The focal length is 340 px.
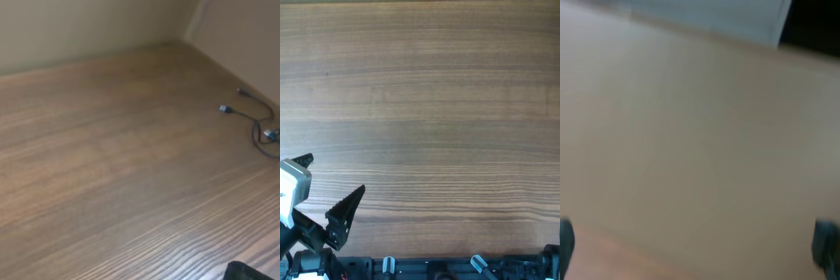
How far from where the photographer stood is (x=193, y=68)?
1.076m

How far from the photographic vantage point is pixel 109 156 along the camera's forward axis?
27.43 inches

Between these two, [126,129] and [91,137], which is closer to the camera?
[91,137]

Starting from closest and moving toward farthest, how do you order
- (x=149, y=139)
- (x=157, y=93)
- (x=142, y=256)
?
(x=142, y=256) < (x=149, y=139) < (x=157, y=93)

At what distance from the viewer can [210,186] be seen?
72.8 cm

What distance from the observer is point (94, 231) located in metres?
0.559

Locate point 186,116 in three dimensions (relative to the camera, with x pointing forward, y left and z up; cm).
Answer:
(88.1, -10.7, 5.6)

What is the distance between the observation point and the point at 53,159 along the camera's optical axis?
2.120ft

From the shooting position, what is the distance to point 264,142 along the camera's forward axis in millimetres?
897

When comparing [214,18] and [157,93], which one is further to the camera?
[214,18]

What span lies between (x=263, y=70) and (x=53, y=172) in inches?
27.96

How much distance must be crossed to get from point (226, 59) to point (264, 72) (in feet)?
0.400

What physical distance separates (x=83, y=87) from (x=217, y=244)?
470 mm

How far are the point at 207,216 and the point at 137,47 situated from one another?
60.5 centimetres

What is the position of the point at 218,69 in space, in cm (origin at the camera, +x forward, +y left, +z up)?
(111.3, -22.9, 21.1)

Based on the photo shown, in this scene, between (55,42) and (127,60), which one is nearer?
(55,42)

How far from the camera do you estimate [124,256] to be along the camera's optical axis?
54.5 centimetres

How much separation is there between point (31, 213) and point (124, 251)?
163 mm

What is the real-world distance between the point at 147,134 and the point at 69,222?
30.4 cm

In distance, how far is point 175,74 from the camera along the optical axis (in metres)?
1.025

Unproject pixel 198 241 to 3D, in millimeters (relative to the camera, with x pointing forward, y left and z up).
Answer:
(616, -98, -176)

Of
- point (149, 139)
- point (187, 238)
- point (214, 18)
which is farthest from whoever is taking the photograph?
point (214, 18)

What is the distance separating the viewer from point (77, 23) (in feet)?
2.825
